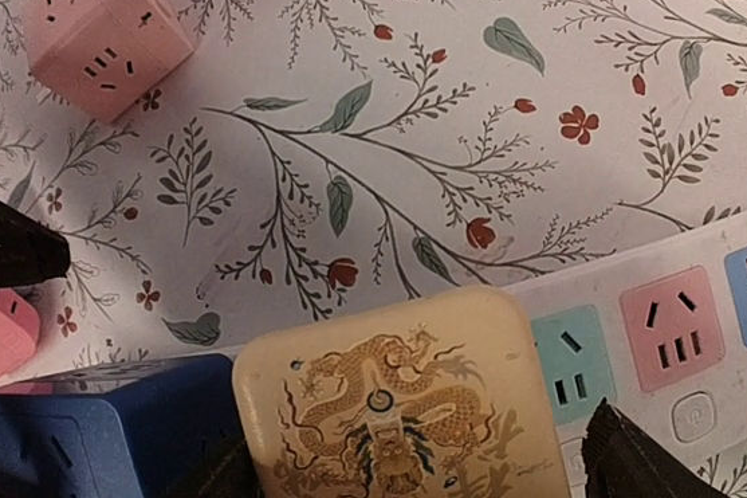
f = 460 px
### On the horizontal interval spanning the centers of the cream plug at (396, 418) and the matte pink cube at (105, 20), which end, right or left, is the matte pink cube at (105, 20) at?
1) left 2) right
1

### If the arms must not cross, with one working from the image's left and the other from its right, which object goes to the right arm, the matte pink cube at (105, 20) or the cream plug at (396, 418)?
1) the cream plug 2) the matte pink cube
1

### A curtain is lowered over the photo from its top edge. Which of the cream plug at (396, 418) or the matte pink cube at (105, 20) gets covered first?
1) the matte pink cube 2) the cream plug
1

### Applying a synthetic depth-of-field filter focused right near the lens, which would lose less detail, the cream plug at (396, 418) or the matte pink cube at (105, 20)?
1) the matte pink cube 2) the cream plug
2

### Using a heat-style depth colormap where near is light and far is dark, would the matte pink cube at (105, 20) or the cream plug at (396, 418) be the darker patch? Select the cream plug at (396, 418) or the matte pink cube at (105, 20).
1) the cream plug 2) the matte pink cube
2

